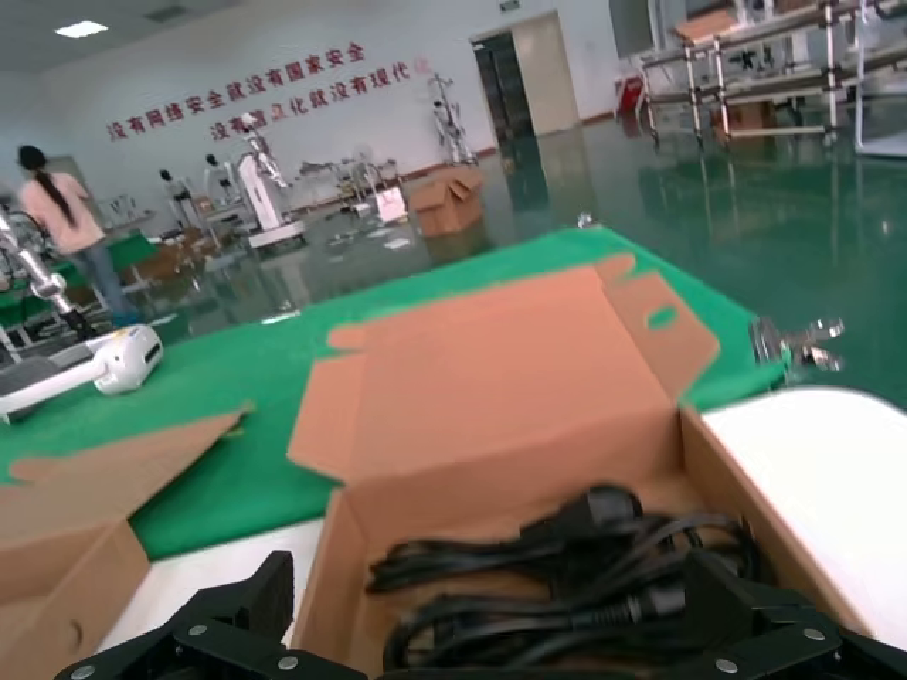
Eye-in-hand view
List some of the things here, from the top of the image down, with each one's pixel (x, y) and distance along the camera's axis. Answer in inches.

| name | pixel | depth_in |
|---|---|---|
| metal rack | [726, 92] | 157.1 |
| brown cardboard carton | [750, 115] | 160.7 |
| brown cardboard carton | [451, 201] | 152.5 |
| metal clamp | [770, 343] | 17.9 |
| open cardboard box | [478, 415] | 16.1 |
| brown cardboard carton | [71, 560] | 17.4 |
| black power cable | [611, 570] | 11.0 |

